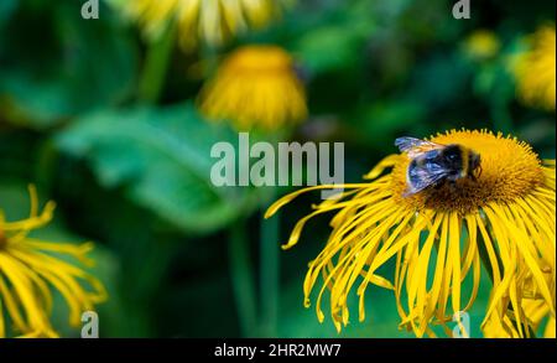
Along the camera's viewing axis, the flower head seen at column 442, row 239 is 35.9 cm out.
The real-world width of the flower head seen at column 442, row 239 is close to 6.7 cm.
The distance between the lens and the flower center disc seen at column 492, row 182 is 36.1 cm.
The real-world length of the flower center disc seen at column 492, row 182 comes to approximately 3.7 cm.
